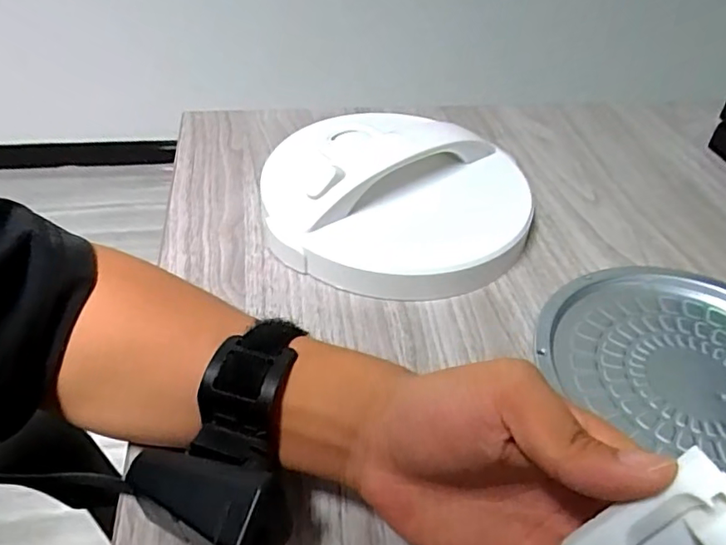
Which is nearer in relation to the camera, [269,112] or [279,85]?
[279,85]

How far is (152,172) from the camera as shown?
5.612 ft

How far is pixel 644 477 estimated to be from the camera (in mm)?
156

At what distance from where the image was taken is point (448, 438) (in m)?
0.188

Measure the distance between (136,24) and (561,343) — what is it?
384 millimetres

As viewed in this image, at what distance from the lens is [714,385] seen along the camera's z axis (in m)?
0.327

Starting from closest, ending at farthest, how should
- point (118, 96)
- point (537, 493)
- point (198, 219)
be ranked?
point (537, 493) < point (198, 219) < point (118, 96)

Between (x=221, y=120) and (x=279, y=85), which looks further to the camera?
(x=221, y=120)

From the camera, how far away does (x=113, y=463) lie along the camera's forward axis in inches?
17.77

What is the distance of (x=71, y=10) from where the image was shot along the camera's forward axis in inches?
17.75

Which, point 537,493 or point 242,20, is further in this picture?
point 242,20

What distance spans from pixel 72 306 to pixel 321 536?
0.503 feet

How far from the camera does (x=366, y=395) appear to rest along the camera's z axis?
21.8 centimetres

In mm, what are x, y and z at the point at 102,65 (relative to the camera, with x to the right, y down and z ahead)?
(-238, -190, 515)

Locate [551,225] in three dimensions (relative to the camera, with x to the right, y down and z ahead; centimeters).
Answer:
(14.5, -3.6, 43.2)

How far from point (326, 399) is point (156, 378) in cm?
7.7

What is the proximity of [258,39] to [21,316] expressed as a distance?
24.4 centimetres

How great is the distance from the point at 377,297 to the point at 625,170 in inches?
10.42

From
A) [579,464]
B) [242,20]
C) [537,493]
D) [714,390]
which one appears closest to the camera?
[579,464]

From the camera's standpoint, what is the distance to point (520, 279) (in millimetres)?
388

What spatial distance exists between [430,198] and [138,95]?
1.063ft

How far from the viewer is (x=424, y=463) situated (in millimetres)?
197

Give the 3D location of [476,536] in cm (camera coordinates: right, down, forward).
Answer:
(4.2, 9.7, 20.8)
